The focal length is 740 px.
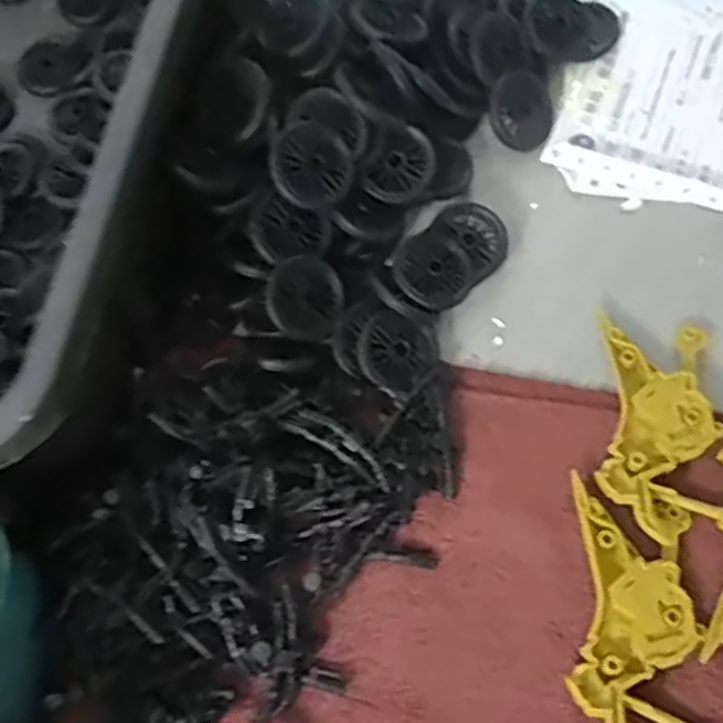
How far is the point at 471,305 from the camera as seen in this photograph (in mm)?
354

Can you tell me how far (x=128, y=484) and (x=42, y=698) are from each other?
88 mm

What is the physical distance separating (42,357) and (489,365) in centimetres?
19.2

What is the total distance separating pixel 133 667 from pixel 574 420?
0.694ft

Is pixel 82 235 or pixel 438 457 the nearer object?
pixel 82 235

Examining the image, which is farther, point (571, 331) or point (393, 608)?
point (571, 331)

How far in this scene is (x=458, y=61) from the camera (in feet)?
1.231

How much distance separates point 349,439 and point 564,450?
0.310 feet

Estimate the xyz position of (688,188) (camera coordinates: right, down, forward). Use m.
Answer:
(0.155, -0.082, 0.359)

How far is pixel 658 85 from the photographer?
1.295 ft

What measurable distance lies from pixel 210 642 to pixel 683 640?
0.603 ft

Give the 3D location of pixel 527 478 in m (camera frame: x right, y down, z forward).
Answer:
(0.071, 0.051, 0.319)

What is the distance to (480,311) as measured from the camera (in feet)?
1.157

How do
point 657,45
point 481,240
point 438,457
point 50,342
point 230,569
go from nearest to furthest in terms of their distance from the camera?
point 50,342, point 230,569, point 438,457, point 481,240, point 657,45

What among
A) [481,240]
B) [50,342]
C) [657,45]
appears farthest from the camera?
[657,45]

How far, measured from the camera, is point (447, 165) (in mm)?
372

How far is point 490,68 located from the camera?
37.3 cm

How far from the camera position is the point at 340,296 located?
33.9 centimetres

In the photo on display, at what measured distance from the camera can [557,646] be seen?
293mm

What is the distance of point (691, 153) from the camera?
374mm

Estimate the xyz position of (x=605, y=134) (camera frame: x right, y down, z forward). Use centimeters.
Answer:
(12.4, -11.5, 38.4)

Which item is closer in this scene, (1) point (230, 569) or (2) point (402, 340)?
(1) point (230, 569)

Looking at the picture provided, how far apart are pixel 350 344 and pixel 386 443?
0.161 ft
